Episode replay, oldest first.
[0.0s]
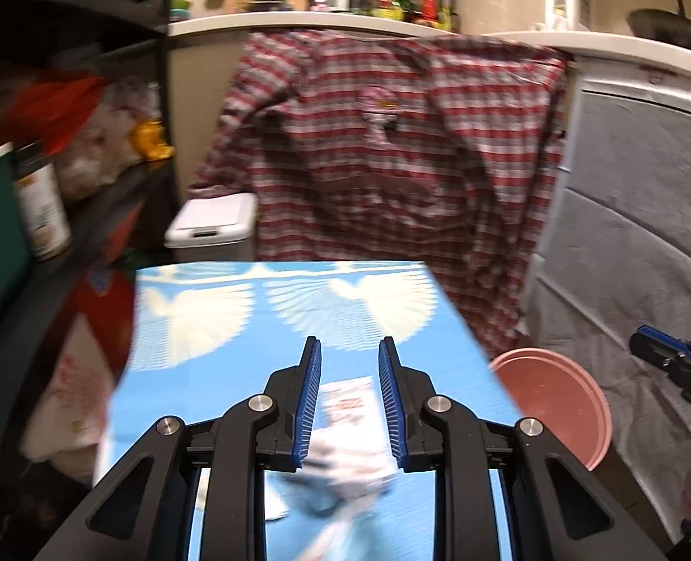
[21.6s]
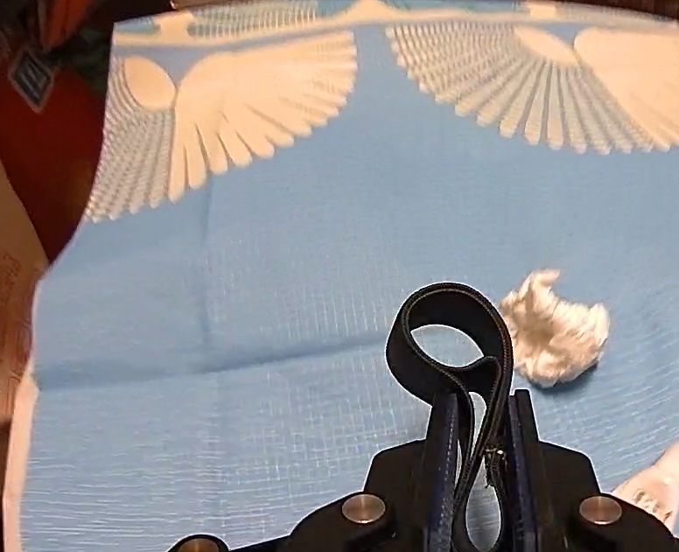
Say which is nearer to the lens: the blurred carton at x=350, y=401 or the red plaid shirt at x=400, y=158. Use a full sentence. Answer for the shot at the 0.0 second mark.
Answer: The blurred carton at x=350, y=401 and the red plaid shirt at x=400, y=158 differ in depth, and the closer of them is the blurred carton.
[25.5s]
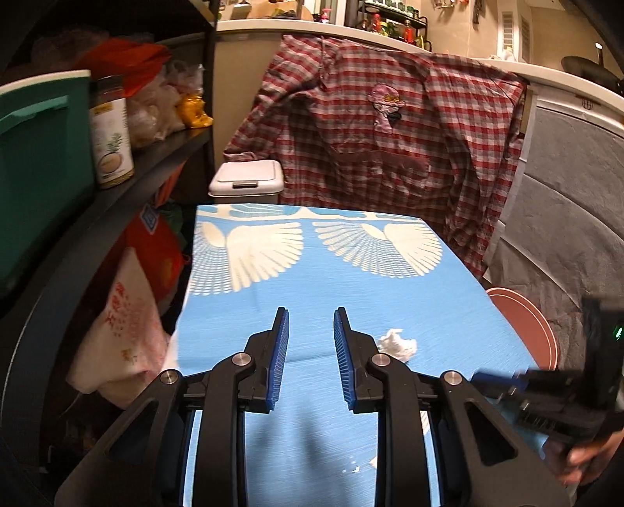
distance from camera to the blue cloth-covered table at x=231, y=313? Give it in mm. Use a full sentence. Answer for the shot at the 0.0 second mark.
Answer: The distance between the camera and the blue cloth-covered table at x=231, y=313 comes out to 420 mm.
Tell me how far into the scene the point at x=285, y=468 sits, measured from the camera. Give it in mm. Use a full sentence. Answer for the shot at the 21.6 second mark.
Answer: The point at x=285, y=468 has a depth from the camera of 195 mm.
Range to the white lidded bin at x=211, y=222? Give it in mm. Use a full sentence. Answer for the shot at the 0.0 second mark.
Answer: The distance between the camera and the white lidded bin at x=211, y=222 comes out to 621 mm.
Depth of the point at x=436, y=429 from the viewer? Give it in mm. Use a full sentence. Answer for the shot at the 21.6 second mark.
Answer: The point at x=436, y=429 has a depth from the camera of 101 mm.
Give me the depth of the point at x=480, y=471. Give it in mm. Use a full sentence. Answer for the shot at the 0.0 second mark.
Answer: The depth of the point at x=480, y=471 is 54 mm.
